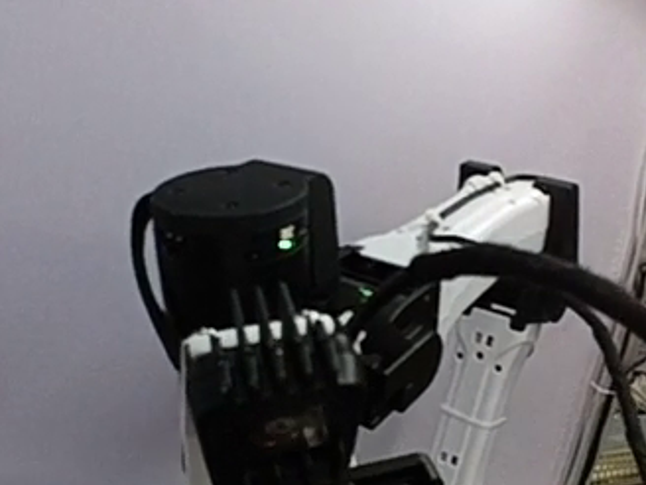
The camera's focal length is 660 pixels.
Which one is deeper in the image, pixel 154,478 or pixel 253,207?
pixel 154,478

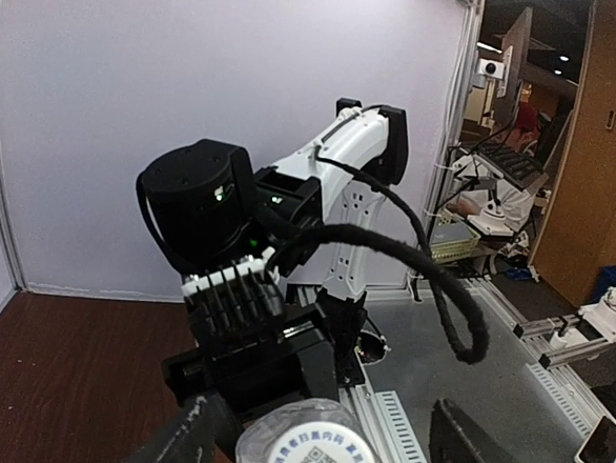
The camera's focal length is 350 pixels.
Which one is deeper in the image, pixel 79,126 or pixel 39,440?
pixel 79,126

